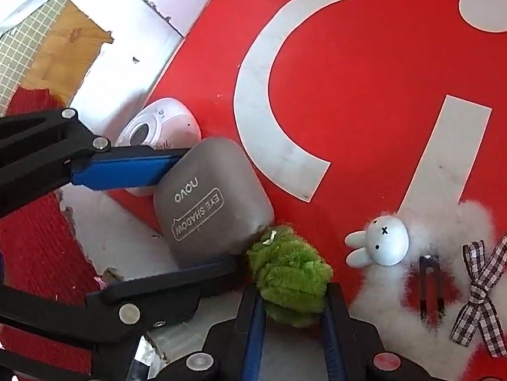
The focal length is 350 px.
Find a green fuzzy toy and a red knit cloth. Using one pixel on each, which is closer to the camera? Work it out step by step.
Green fuzzy toy: pixel (290, 274), depth ~ 10.8 cm
Red knit cloth: pixel (38, 248), depth ~ 24.1 cm
Comparison: 10.8 < 24.1
Closer to the camera: green fuzzy toy
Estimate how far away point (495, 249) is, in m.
0.093
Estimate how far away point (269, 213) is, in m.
0.130
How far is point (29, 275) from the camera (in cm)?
24.2
